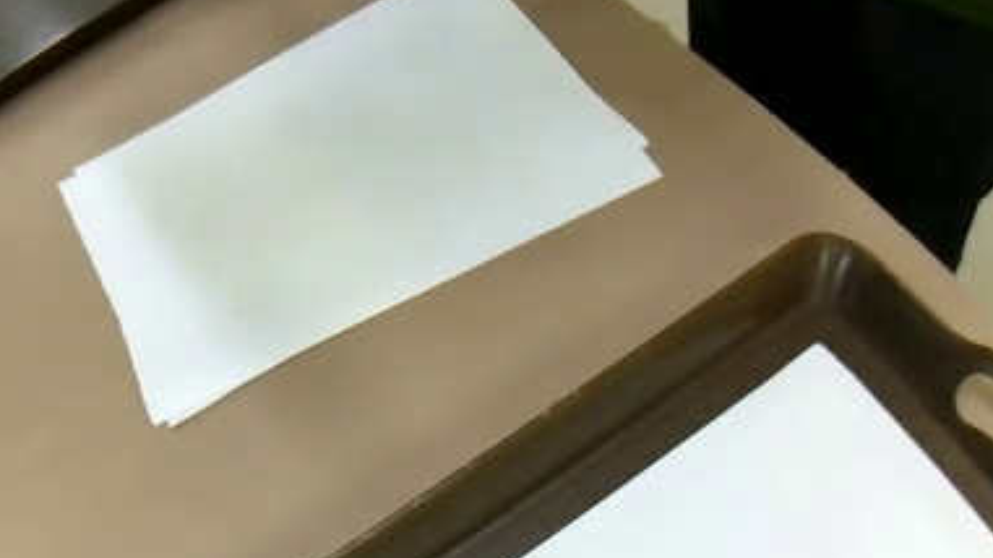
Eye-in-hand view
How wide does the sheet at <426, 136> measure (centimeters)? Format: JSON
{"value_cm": 30}

